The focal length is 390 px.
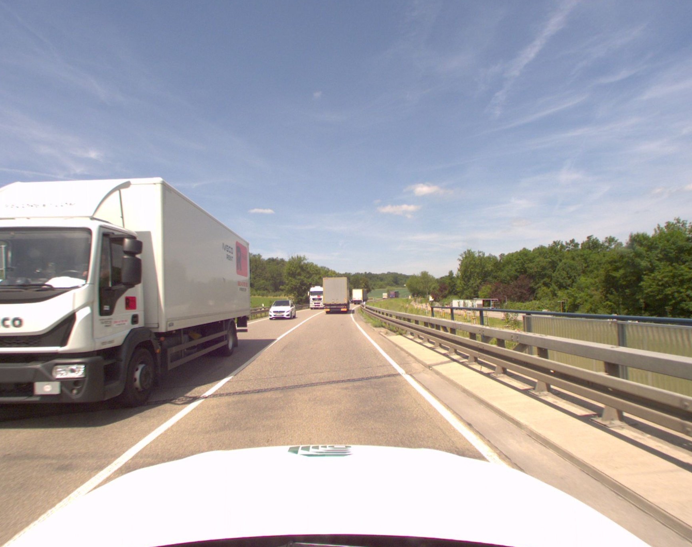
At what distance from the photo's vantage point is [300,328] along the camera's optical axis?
2111 cm

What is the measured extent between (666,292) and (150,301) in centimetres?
6766

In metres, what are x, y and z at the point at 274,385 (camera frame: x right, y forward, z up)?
(-1.36, 6.95, -2.04)

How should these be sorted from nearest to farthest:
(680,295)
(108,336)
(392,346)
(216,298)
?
(108,336)
(216,298)
(392,346)
(680,295)

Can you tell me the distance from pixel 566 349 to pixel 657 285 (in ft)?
215

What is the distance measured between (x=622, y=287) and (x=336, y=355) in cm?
7446

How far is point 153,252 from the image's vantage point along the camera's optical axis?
21.8ft

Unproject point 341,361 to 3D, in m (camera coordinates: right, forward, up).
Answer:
(-0.18, 9.61, -2.19)

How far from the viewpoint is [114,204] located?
257 inches

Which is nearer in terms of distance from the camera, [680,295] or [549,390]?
[549,390]

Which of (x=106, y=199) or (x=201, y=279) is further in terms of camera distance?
(x=201, y=279)

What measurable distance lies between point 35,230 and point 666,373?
8085 mm

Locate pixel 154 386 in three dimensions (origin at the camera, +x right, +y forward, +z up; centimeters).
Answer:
(-322, 614, -186)

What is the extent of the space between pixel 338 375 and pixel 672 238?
72.0m

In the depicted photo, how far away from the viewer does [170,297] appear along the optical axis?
23.1ft

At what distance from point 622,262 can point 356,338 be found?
66085mm

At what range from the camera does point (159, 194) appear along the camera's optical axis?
24.0 feet

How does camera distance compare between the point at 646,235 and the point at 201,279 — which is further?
the point at 646,235

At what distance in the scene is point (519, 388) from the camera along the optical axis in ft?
19.8

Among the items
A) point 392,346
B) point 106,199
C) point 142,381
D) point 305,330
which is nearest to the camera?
point 142,381

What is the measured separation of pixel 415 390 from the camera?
21.3 feet

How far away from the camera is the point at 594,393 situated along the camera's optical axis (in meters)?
4.17

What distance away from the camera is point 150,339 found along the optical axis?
6.09 meters
